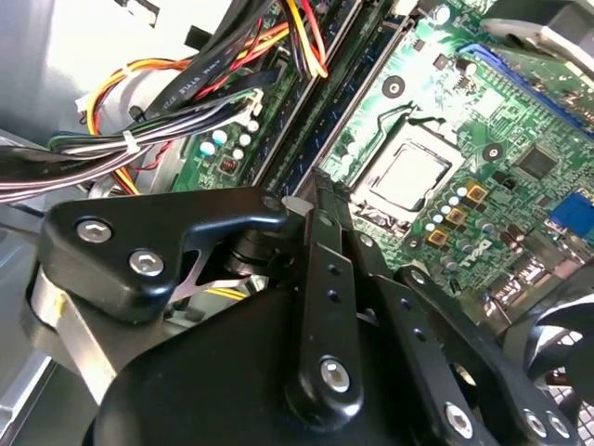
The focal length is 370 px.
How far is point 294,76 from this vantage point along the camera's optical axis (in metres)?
0.183

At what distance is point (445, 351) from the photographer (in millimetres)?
103

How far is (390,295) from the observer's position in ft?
0.305

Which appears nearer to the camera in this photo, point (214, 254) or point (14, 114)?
point (214, 254)

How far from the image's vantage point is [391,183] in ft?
0.714

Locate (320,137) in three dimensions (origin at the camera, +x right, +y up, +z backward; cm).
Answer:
(1.3, 4.4, -19.2)

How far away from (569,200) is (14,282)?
300 millimetres

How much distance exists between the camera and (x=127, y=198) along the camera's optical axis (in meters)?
0.085

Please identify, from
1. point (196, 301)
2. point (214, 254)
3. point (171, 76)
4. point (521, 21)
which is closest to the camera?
point (214, 254)

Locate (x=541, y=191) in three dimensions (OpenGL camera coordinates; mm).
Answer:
(156, 19, -232)

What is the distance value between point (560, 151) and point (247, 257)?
210 millimetres

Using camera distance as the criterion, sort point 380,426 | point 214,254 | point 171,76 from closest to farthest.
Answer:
1. point 380,426
2. point 214,254
3. point 171,76

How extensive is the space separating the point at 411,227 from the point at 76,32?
0.723ft

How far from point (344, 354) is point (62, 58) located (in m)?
0.218

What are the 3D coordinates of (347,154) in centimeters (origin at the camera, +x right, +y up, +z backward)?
(3.0, 3.8, -20.9)

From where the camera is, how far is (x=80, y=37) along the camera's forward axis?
0.192 m

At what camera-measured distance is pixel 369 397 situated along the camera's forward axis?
69mm

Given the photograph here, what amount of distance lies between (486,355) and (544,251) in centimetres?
19.3

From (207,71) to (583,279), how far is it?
21.8 cm

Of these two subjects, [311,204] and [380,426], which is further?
[311,204]

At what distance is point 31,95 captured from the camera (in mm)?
203

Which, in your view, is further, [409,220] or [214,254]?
[409,220]

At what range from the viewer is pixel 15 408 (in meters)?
0.108
